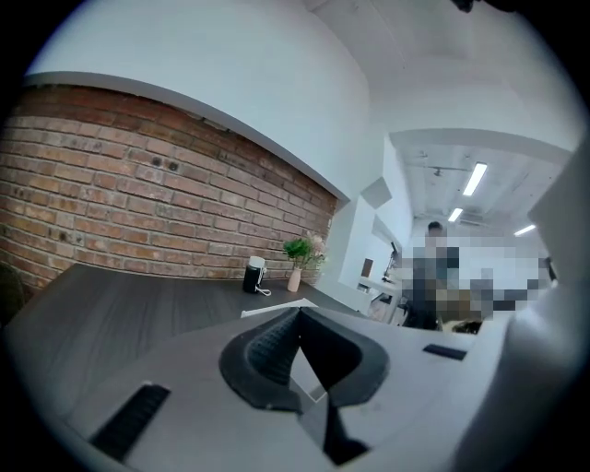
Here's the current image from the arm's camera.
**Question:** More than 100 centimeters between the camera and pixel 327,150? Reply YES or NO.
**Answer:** NO

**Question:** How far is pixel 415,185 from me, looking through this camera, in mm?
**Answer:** 2856 millimeters

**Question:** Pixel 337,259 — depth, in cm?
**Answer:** 103.6 centimeters

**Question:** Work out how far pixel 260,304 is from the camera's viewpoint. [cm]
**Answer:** 51.1 centimeters

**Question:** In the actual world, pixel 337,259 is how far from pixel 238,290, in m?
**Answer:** 0.744 meters

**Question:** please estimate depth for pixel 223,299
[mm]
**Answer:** 467 millimeters

